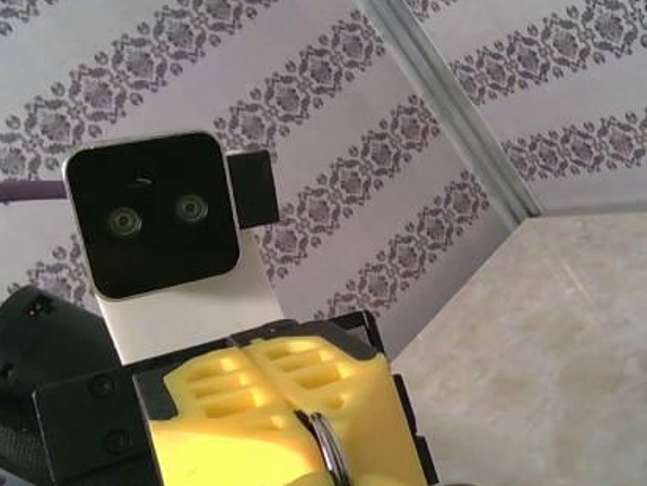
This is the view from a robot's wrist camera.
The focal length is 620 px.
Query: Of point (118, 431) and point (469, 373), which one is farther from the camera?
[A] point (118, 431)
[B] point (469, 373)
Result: [B] point (469, 373)
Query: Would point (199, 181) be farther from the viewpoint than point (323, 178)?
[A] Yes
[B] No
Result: [B] No
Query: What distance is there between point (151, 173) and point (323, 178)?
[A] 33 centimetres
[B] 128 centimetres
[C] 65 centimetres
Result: [C] 65 centimetres
